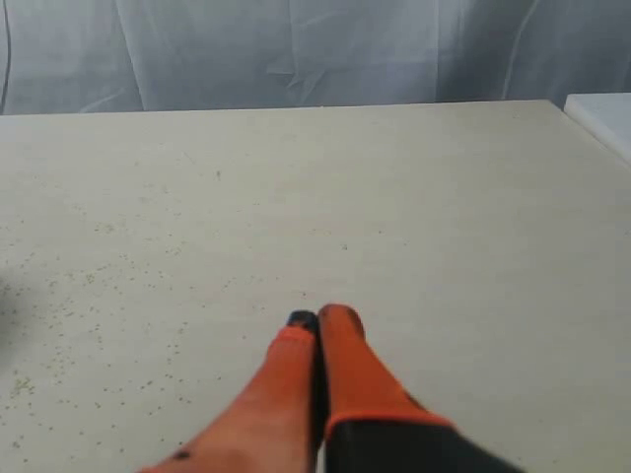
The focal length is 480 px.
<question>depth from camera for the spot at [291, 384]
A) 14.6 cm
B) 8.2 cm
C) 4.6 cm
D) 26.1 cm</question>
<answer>B</answer>
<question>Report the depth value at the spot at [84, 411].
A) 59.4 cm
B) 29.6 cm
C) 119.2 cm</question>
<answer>B</answer>
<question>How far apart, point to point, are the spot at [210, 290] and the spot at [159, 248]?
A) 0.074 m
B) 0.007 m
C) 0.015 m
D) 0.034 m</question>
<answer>A</answer>
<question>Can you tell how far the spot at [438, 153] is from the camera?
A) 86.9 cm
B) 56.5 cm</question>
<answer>B</answer>
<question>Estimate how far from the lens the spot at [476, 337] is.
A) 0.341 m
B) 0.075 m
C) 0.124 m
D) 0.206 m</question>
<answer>A</answer>
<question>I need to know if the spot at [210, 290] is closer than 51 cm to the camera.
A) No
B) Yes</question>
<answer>B</answer>
